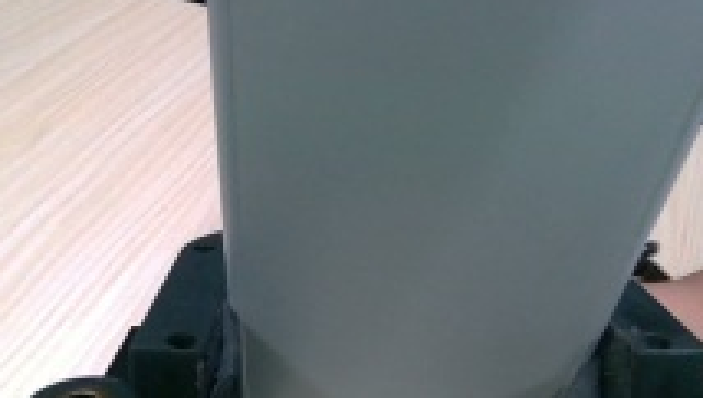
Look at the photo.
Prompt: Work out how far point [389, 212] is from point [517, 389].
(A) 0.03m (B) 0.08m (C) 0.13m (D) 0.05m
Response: A

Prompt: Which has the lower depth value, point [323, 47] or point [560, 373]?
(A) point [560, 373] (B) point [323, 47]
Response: B

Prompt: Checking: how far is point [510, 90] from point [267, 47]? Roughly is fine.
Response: 0.02m

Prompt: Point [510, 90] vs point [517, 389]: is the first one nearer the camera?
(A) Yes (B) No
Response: A

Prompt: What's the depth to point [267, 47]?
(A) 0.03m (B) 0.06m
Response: B

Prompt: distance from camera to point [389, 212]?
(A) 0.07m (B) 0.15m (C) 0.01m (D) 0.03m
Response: A

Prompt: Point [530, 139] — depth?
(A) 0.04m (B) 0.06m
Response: B

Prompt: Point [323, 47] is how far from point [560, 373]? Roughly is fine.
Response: 0.05m

